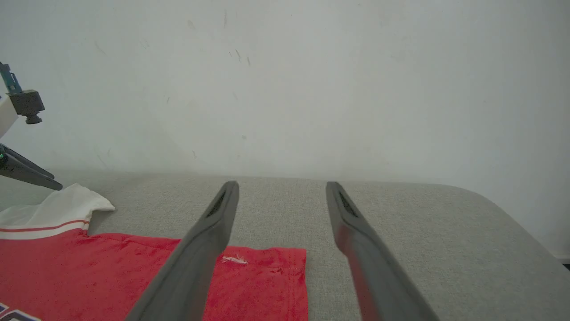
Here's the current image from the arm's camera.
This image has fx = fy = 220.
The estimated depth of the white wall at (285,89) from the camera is 424 millimetres.
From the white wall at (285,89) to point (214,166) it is 252 millimetres.
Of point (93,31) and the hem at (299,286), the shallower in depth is the hem at (299,286).
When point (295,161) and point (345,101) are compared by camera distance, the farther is point (295,161).
